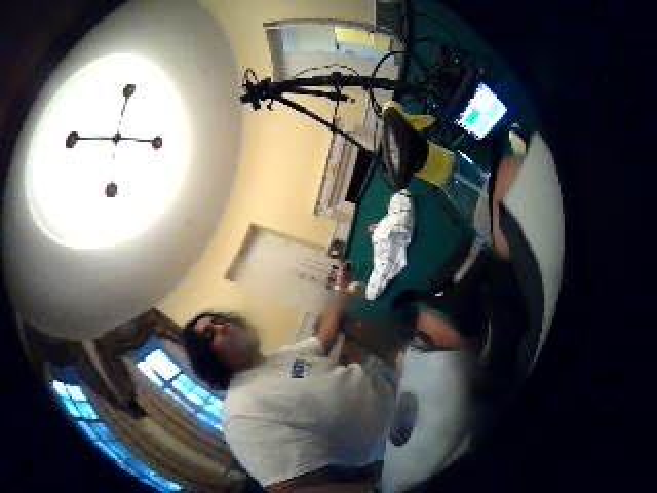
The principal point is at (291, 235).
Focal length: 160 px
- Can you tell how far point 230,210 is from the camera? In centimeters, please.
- 409.0 centimeters.
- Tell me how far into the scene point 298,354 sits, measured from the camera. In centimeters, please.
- 55.4 centimeters.
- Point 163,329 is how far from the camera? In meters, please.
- 2.005 meters.
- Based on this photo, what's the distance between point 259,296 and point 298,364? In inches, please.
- 110.7 inches.
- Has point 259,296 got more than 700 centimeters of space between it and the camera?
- No.
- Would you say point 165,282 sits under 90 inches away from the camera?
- No.
